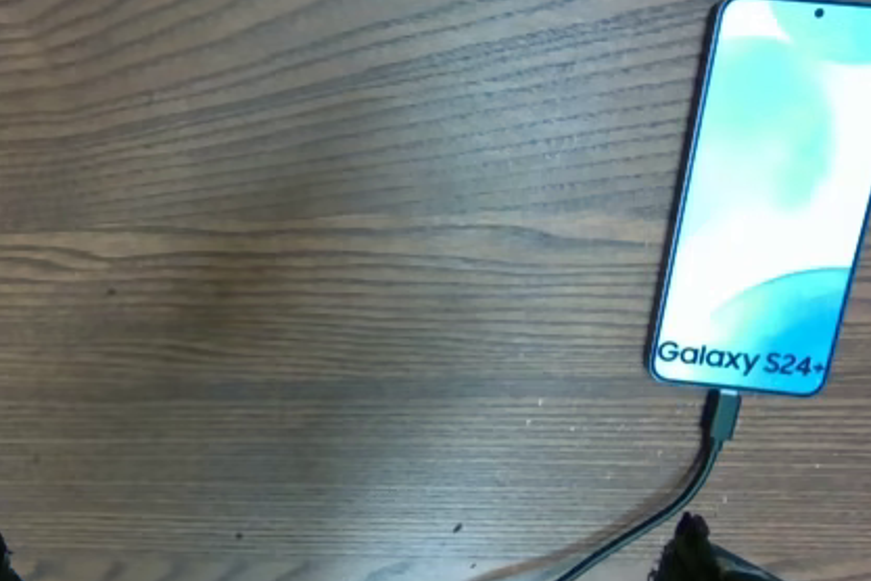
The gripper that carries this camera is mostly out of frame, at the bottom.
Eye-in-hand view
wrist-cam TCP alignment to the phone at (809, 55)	Right: 18.2 cm / up: 5.3 cm.
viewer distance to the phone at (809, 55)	26.3 cm.
